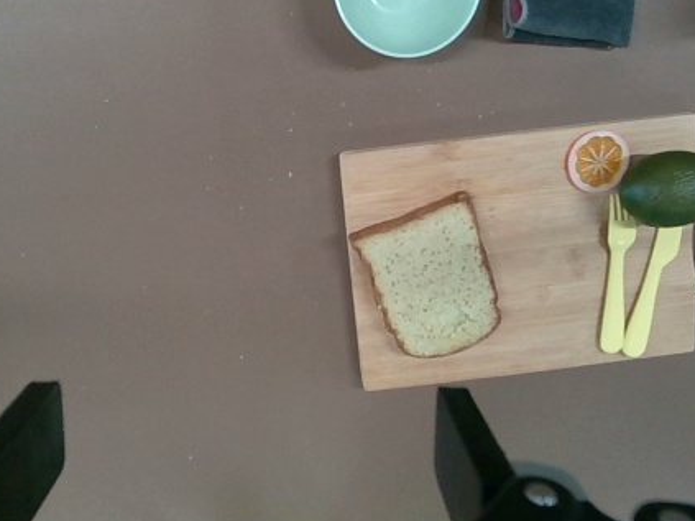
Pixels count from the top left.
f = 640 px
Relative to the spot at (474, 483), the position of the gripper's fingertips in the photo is higher.
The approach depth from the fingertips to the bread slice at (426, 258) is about 401 millimetres.
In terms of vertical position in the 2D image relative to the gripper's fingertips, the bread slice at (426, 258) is further up.
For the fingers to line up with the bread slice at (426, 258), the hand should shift 131 millimetres to the right.
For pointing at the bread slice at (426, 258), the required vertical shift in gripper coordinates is down.
